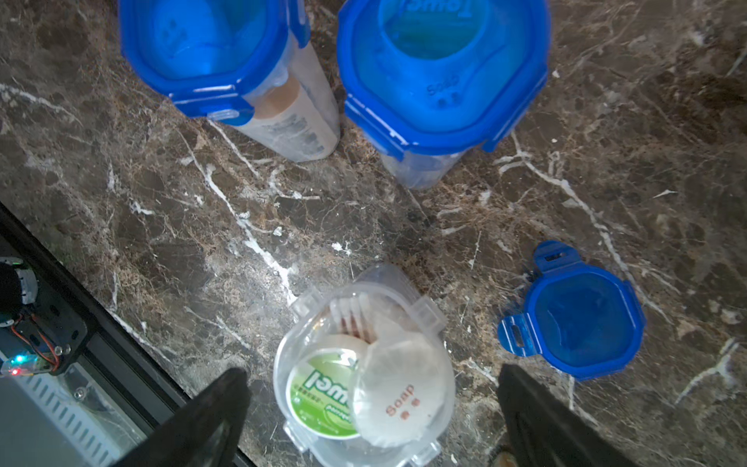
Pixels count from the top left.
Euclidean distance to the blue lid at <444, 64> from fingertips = 11.8 cm
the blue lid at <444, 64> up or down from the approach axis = up
